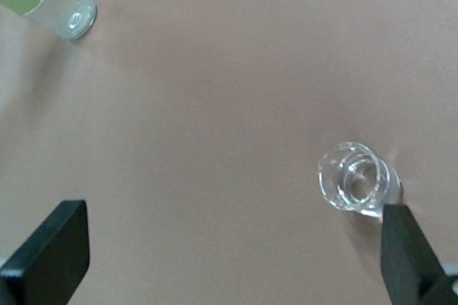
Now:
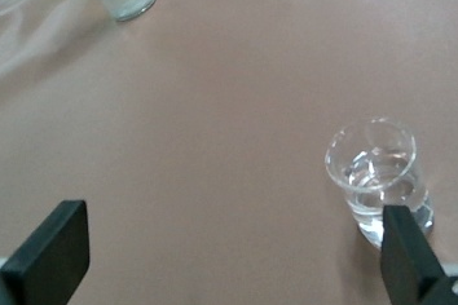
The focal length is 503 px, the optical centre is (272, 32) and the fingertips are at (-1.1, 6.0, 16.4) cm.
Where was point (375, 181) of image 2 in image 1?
[355, 169]
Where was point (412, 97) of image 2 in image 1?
[362, 78]
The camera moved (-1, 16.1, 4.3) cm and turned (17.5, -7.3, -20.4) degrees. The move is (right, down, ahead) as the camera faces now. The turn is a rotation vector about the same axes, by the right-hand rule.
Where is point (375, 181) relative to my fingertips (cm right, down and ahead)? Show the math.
In image 1: (355, 169)
Lens distortion: small
Corrected for the turn = (355, 169) rotated by (-17.5, 7.3, 20.4) degrees = (346, 397)
Parallax in y = 397 - 181 = 216 px
Pixels from centre = 397 - 32 = 365 px
Depth = (focal length × move down - pixels from centre × move ahead) / parallax = (503 × 16.1 - 365 × 4.3) / 216 = (8098.3 - 1569.5) / 216 = 6528.8 / 216 = 30.2 cm
Right of the camera = (x - centre x) × depth / focal length = (375 - 272) × 30.2 / 503 = 6.2 cm
Down from the camera = (y - centre y) × depth / focal length = (181 - 32) × 30.2 / 503 = 8.9 cm
From the fingertips = (right, down, depth) - fingertips = (6.2, 8.9, 30.2) - (-1.1, 6.0, 16.4) = (7.3, 2.9, 13.8) cm
Would the fingertips close on that exact spot? no
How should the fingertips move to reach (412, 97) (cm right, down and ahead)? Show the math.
In image 1: (362, 78)
Lens distortion: small
Corrected for the turn = (362, 78) rotated by (-17.5, 7.3, 20.4) degrees = (386, 289)
Parallax in y = 289 - 97 = 192 px
Pixels from centre = 289 - 32 = 257 px
Depth = (focal length × move down - pixels from centre × move ahead) / parallax = (503 × 16.1 - 257 × 4.3) / 192 = (8098.3 - 1105.1) / 192 = 6993.2 / 192 = 36.4 cm
Right of the camera = (x - centre x) × depth / focal length = (412 - 272) × 36.4 / 503 = 10.1 cm
Down from the camera = (y - centre y) × depth / focal length = (97 - 32) × 36.4 / 503 = 4.7 cm
From the fingertips = (right, down, depth) - fingertips = (10.1, 4.7, 36.4) - (-1.1, 6.0, 16.4) = (11.2, -1.3, 20.0) cm
Would the fingertips close on that exact spot? no
